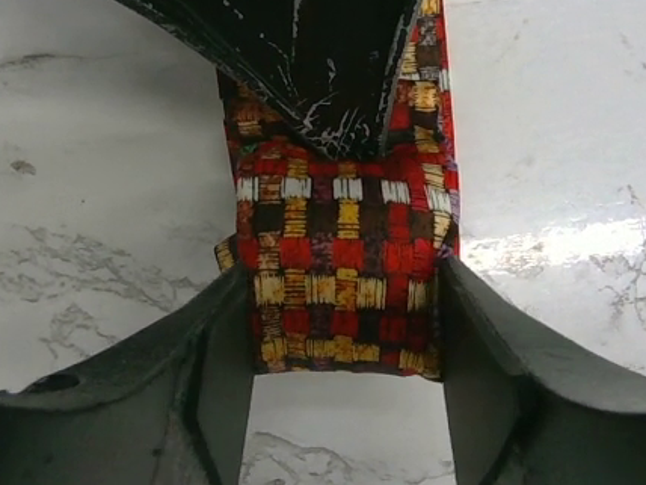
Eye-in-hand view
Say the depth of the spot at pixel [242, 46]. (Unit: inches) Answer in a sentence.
The spot at pixel [242, 46] appears at a camera distance of 5.0in.
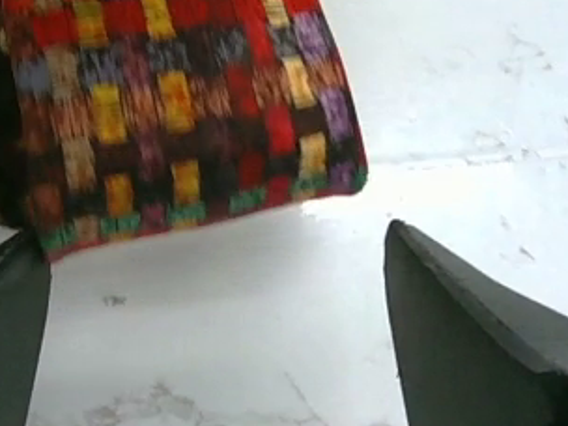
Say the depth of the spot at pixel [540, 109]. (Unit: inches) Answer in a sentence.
The spot at pixel [540, 109] appears at a camera distance of 7.7in.
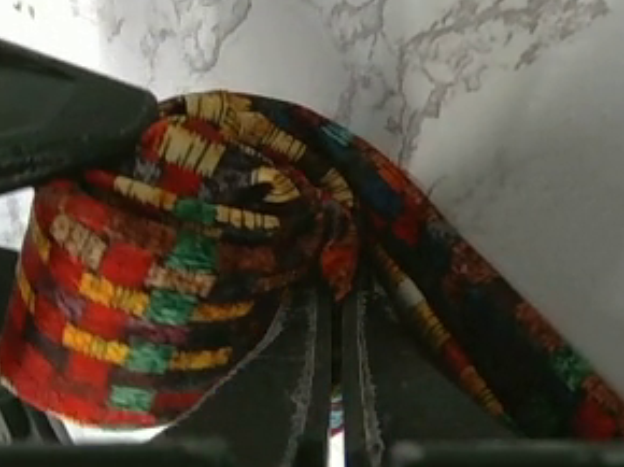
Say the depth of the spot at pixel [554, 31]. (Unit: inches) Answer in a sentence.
The spot at pixel [554, 31] appears at a camera distance of 4.2in.
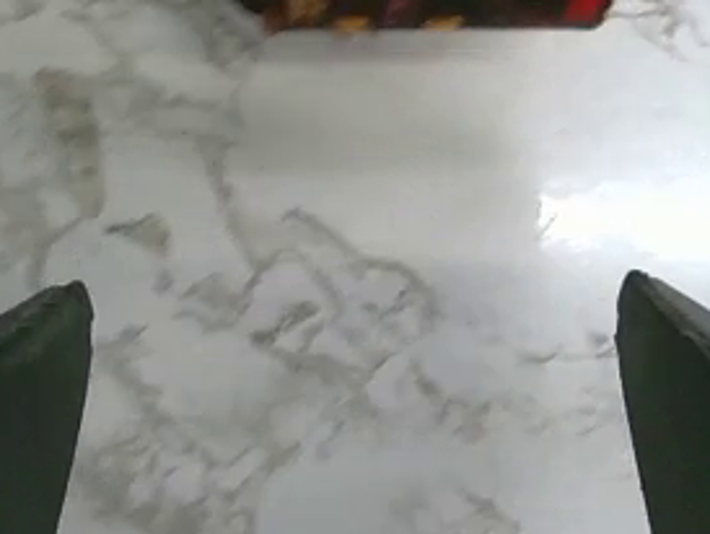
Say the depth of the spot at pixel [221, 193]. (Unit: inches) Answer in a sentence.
The spot at pixel [221, 193] appears at a camera distance of 7.1in.
